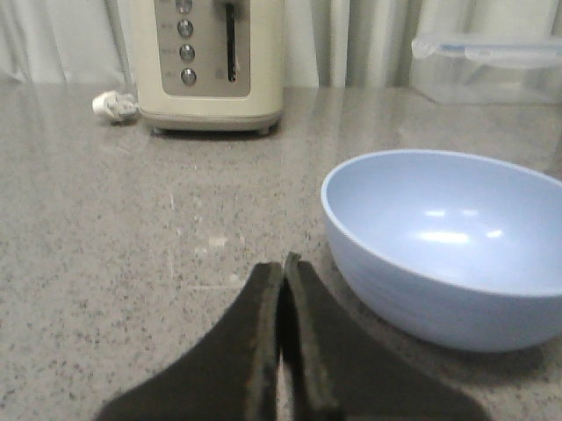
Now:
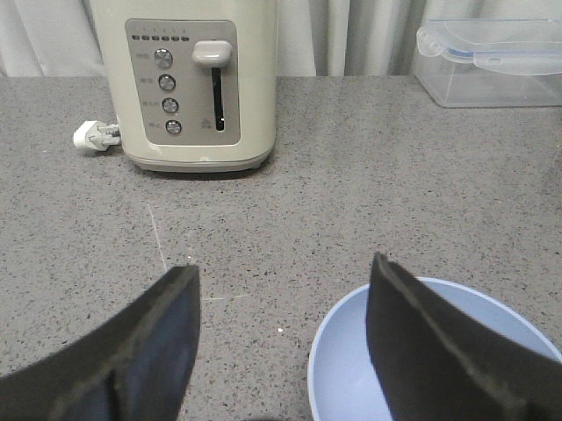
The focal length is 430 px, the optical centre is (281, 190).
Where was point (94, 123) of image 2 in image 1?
[113, 94]
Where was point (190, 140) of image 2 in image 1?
[203, 91]
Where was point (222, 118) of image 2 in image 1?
[234, 69]
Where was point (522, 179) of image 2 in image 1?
[523, 143]
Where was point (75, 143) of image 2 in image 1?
[94, 109]
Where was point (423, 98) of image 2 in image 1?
[422, 100]
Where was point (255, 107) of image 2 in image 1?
[265, 61]
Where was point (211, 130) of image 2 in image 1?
[223, 80]
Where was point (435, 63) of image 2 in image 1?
[430, 68]
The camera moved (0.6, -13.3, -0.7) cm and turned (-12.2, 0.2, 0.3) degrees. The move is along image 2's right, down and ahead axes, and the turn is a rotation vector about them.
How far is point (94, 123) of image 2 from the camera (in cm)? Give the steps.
Same point in image 1: (113, 94)
Lens distortion: small
Corrected for the turn = (113, 94) rotated by (12.2, -0.2, -0.3) degrees = (98, -8)
Parallax in y = -8 − 123 = -131 px
Pixels from centre = -8 − 190 = -198 px
Depth = (focal length × move down − pixels from centre × move ahead) ÷ parallax = (430 × (-13.3) − (-198) × (-0.7)) ÷ (-131) = (-5719 − 138.6) ÷ (-131) = -5857.6 ÷ (-131) = 44.7 cm
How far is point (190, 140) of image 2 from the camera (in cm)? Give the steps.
Same point in image 1: (203, 91)
Lens distortion: small
Corrected for the turn = (203, 91) rotated by (12.2, -0.2, -0.3) degrees = (195, -12)
Parallax in y = -12 − 140 = -152 px
Pixels from centre = -12 − 190 = -202 px
Depth = (focal length × move down − pixels from centre × move ahead) ÷ parallax = (430 × (-13.3) − (-202) × (-0.7)) ÷ (-152) = (-5719 − 141.4) ÷ (-152) = -5860.4 ÷ (-152) = 38.6 cm
